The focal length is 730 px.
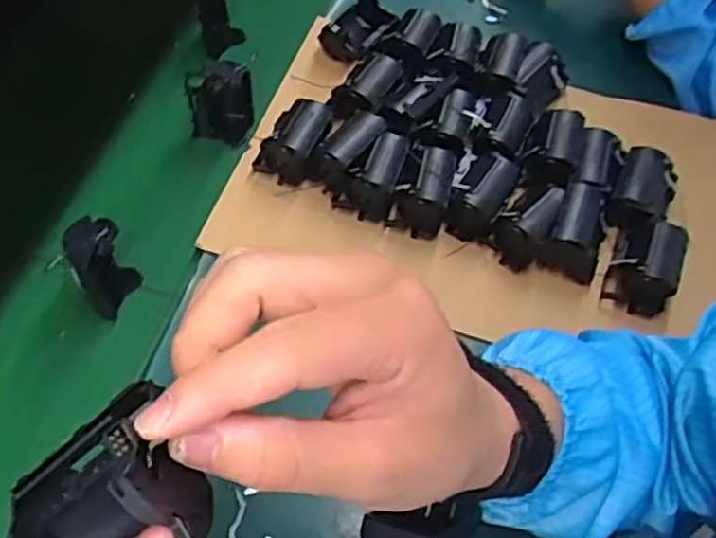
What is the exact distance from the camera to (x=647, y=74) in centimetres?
69.5

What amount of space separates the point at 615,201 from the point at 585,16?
0.267m

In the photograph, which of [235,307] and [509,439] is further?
[509,439]

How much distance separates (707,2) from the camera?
0.660 metres

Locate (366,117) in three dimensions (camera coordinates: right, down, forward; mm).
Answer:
(7, -125, 602)

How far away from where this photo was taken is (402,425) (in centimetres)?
23.9

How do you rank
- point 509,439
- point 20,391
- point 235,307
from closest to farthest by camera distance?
point 235,307
point 509,439
point 20,391

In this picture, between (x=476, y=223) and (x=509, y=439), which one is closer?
(x=509, y=439)

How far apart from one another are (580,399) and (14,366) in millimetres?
399

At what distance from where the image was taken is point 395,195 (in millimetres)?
584

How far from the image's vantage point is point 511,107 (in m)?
0.619

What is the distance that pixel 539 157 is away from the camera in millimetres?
599

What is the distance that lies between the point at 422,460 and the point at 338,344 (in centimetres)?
5.5

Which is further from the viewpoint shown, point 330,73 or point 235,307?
point 330,73

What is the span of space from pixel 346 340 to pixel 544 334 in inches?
7.48

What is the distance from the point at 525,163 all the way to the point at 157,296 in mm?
318

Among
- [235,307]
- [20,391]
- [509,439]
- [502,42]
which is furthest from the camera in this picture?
[502,42]

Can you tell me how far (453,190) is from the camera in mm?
576

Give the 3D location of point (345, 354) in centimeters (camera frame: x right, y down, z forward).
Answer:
(-0.4, 2.6, 22.0)

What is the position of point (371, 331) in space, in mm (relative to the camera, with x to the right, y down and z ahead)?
(4, 19, 223)

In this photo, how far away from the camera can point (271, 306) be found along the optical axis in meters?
0.236

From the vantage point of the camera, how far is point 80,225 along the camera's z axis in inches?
20.75

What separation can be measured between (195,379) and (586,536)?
250mm
